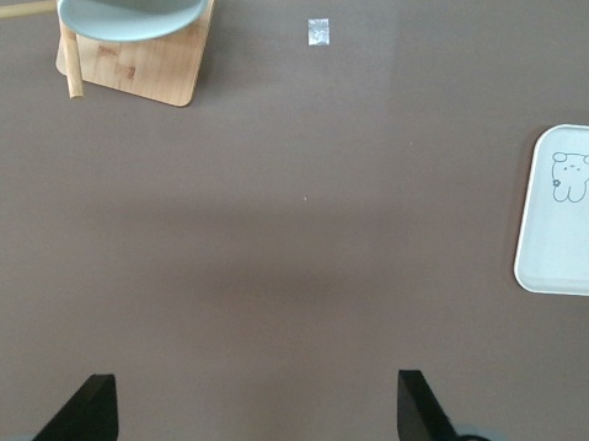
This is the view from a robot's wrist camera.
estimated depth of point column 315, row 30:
54.9 centimeters.
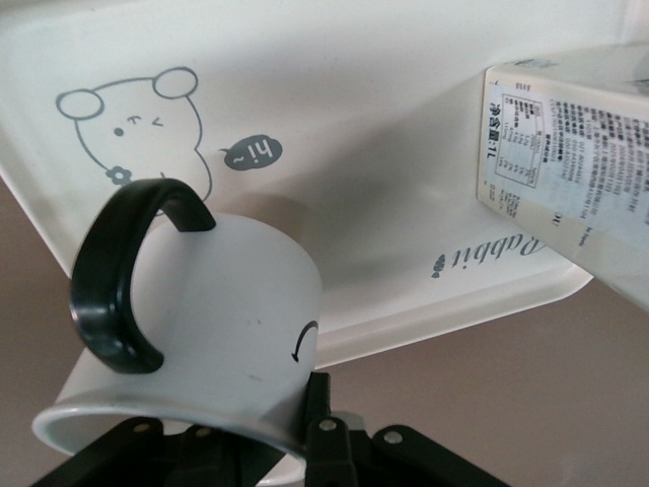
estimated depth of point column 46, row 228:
18.1 centimeters.
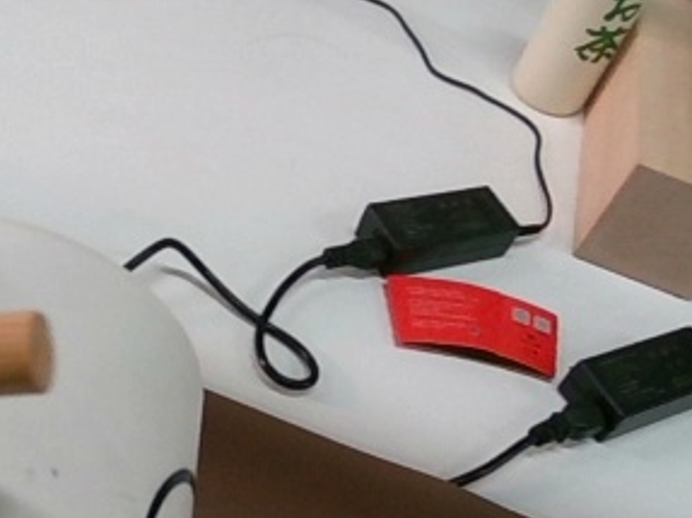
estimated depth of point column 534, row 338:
62.1 centimeters.
